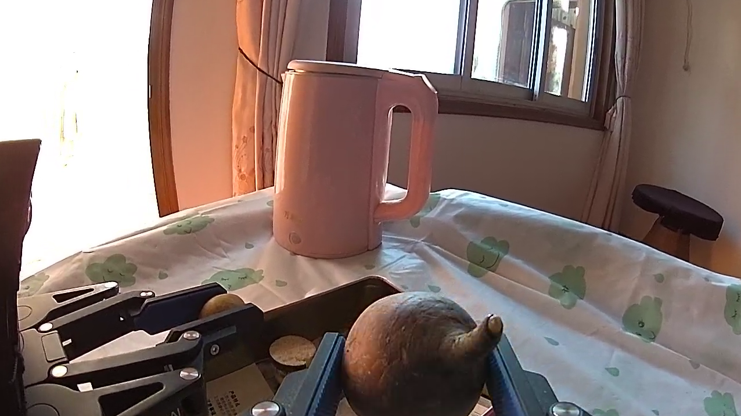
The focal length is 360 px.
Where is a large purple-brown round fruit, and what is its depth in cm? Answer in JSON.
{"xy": [416, 353], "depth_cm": 9.4}
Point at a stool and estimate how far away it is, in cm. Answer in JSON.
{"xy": [684, 217], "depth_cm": 148.7}
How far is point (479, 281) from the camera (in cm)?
36.7
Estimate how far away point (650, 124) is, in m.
1.910
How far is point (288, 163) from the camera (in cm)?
37.4
